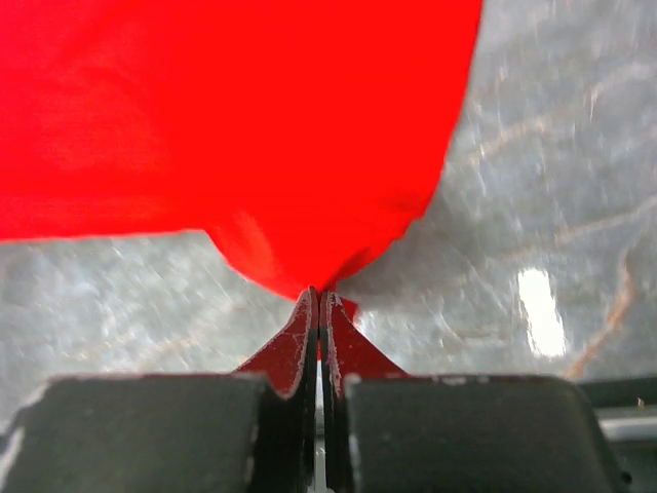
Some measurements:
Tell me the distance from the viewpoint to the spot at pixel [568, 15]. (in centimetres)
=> Approx. 24.7 cm.
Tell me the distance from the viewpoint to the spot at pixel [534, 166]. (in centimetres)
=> Approx. 24.8 cm.
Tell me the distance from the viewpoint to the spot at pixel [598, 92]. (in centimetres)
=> Approx. 23.8 cm.
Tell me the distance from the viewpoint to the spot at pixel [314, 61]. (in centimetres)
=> Approx. 28.5 cm.
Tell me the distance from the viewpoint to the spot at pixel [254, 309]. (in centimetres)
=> Approx. 31.1 cm.
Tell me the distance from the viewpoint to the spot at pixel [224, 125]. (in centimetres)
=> Approx. 30.7 cm.
